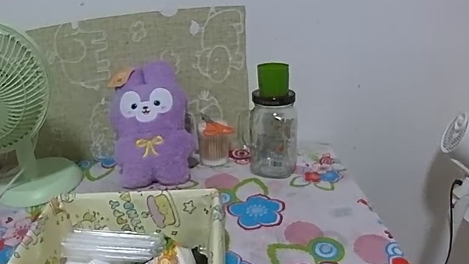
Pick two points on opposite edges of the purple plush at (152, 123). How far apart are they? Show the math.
Actual span ≈ 12.1 cm
Edges: (114, 128), (185, 120)
Span in the image = sqrt((185 - 114)^2 + (128 - 120)^2) = 71 px
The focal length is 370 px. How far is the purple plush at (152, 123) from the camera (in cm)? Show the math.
Distance from the camera = focal length * actual span / span in the image = 370 * 12.1 / 71 = 63.1 cm
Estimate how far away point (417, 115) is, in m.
0.690
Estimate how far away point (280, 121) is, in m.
0.572
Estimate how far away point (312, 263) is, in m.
0.412
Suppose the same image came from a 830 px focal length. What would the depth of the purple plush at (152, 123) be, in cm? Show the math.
Distance from the camera = focal length * actual span / span in the image = 830 * 12.1 / 71 = 141.5 cm
